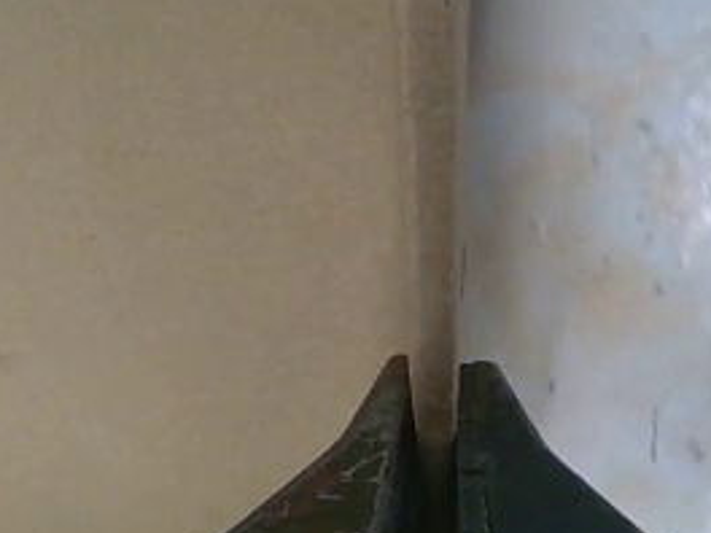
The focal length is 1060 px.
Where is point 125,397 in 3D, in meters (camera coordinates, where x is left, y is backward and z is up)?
(0.041, -0.194, -0.023)

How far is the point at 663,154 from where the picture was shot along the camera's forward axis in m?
0.168

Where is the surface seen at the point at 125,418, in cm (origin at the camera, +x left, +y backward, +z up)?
(4.1, -19.5, -2.7)

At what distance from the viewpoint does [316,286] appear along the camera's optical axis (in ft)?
0.585

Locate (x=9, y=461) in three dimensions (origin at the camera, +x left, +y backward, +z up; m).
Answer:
(0.064, -0.204, -0.036)

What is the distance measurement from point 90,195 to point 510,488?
10.6 centimetres

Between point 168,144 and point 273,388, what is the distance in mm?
46

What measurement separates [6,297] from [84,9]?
0.054m

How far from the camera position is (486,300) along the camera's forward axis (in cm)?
18.4

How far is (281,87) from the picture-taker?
166 mm

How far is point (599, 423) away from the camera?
0.191 metres

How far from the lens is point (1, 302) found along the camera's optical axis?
0.191m

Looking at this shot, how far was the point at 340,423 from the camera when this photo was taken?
188 millimetres

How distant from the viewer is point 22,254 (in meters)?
0.186

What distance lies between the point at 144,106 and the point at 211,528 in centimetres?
8.1

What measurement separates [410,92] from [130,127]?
0.046 meters

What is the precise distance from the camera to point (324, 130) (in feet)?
0.550
